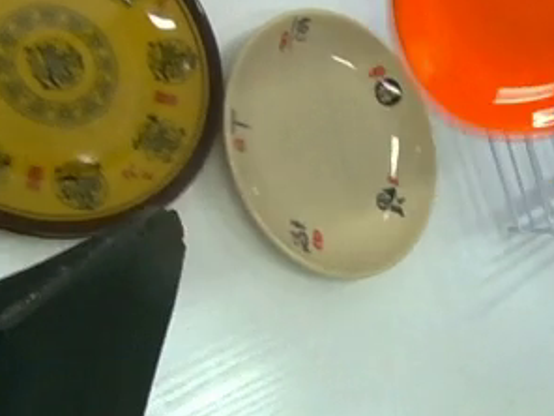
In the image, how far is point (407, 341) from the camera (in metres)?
0.429

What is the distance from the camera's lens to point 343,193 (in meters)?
0.418

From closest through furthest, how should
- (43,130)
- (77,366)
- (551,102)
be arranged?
1. (77,366)
2. (551,102)
3. (43,130)

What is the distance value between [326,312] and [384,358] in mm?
49

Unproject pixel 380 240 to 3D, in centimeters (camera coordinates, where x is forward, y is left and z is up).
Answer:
(42.2, -6.0, -1.8)

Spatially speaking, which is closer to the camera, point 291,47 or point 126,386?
point 126,386

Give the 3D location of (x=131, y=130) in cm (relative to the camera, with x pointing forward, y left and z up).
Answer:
(34.5, 6.4, 3.6)

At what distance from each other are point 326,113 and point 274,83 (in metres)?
0.038

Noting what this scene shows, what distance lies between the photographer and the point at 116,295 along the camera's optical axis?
125 millimetres

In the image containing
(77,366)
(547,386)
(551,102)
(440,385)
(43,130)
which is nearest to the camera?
(77,366)

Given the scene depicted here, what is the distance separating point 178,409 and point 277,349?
58 millimetres

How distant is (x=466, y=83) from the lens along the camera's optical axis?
0.740 ft

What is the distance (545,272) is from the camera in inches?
20.62

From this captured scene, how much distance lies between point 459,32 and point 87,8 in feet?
0.627

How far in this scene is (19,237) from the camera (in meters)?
0.314

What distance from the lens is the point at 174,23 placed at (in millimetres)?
360

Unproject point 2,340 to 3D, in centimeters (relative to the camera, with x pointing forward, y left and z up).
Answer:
(9.4, 3.1, -1.5)

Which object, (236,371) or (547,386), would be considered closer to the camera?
(236,371)

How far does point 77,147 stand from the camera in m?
0.330

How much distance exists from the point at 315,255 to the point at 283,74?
100mm

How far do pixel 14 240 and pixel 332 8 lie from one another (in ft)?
0.746

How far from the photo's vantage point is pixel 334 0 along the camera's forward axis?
0.439 meters

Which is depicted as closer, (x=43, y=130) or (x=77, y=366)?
(x=77, y=366)
